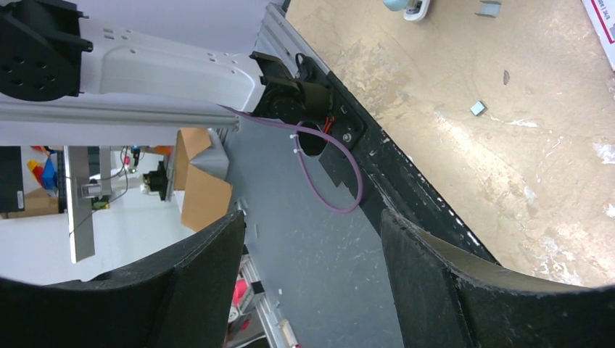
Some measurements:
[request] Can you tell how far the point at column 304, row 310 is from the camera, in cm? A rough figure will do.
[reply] 62
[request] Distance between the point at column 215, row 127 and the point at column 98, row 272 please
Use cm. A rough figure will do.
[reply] 217
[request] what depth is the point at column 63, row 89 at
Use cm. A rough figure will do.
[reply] 29
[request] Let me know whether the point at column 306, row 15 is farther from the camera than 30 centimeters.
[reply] Yes.
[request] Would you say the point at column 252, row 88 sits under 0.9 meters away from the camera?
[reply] Yes.
